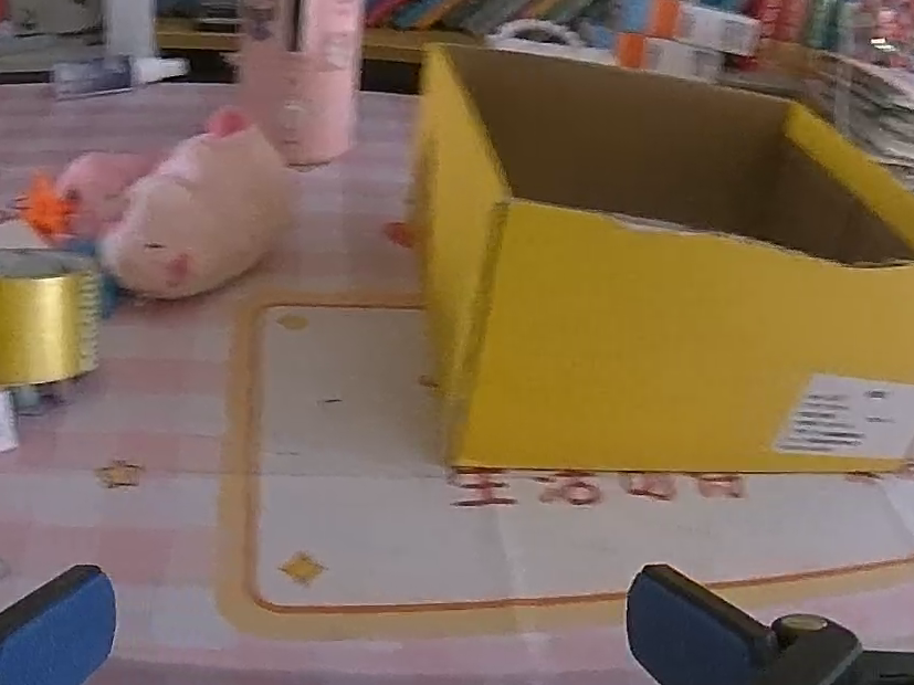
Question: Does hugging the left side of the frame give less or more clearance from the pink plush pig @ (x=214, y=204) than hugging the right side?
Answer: less

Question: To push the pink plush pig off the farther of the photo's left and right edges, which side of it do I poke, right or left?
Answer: left

